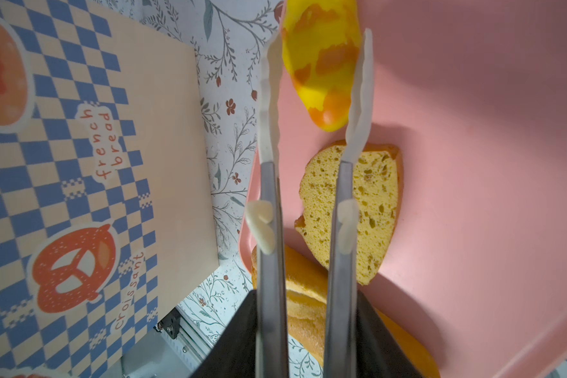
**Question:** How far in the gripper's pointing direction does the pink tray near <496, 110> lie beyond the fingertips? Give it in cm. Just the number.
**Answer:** 7.8

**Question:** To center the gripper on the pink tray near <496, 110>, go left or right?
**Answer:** right

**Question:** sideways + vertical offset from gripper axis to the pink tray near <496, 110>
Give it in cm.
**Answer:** 12.2 to the right and 6.3 up

